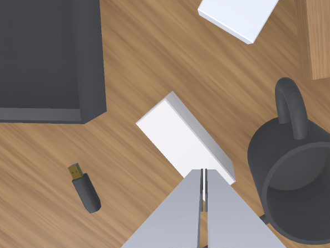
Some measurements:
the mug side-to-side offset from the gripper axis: Right 9.2 centimetres
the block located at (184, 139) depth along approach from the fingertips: 5.9 centimetres
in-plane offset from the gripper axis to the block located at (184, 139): Left 1.4 centimetres / up 0.4 centimetres
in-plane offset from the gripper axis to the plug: Left 10.4 centimetres / down 5.2 centimetres
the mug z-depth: 27.6 centimetres
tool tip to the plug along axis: 9.4 centimetres
